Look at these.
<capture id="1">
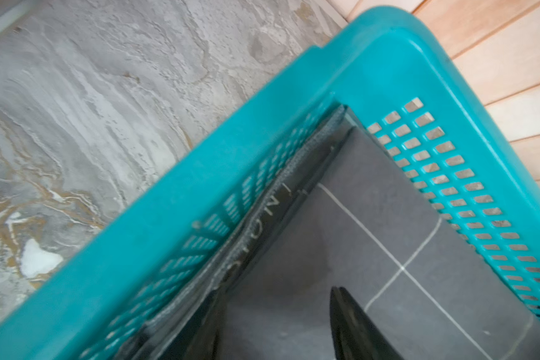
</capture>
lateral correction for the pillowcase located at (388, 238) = Right.
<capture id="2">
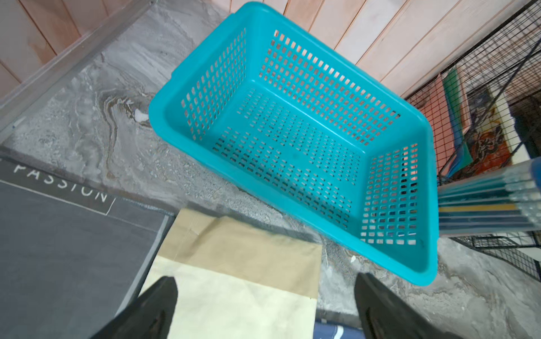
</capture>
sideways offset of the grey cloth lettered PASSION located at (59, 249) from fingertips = Left by 21.4cm.
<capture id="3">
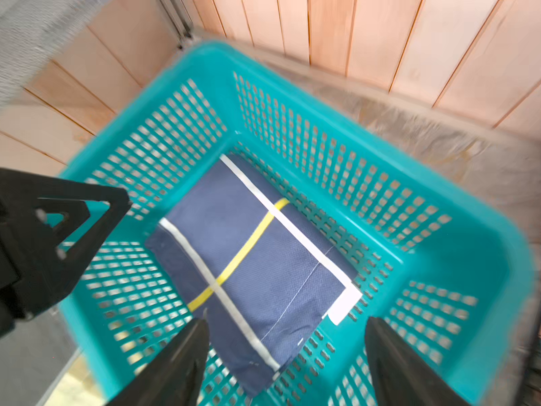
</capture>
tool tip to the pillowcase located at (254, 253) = 17.1cm.
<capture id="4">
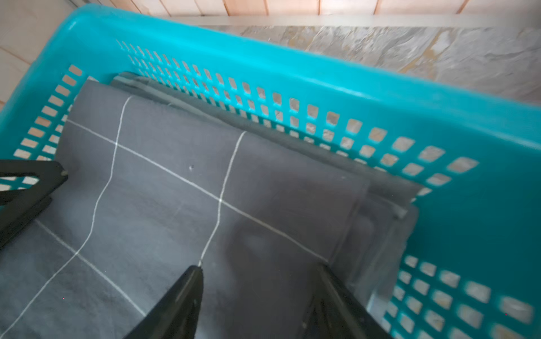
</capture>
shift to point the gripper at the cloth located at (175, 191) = Left by 5.8cm, up by 2.0cm.
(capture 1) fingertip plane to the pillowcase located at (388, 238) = 3.9cm.
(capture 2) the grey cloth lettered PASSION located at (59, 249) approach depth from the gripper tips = 7.8cm.
